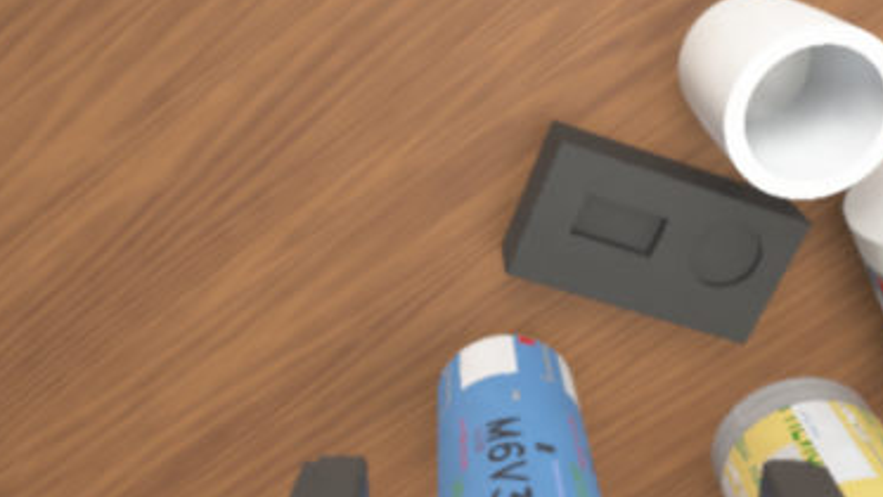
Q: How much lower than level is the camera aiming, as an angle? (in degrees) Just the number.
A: 63
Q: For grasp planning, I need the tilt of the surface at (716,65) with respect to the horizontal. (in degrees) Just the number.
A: 89
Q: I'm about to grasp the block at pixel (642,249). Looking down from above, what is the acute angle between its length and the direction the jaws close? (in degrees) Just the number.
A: 21
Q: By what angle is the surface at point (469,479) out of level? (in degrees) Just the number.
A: 90
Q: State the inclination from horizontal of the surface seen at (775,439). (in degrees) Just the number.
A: 90
